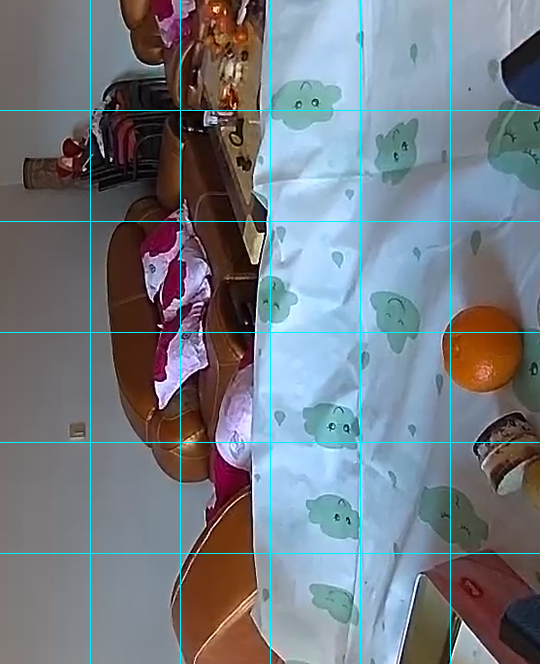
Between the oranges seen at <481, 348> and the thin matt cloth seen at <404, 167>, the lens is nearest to the oranges.
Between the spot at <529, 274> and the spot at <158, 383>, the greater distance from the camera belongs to the spot at <158, 383>.
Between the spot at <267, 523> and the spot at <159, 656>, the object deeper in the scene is the spot at <159, 656>.
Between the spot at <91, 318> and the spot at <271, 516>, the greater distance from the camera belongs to the spot at <91, 318>.
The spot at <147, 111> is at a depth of 3938 millimeters.
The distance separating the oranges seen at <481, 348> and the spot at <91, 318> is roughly 3582 millimeters.
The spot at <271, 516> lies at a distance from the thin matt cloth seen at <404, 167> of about 367 millimeters.
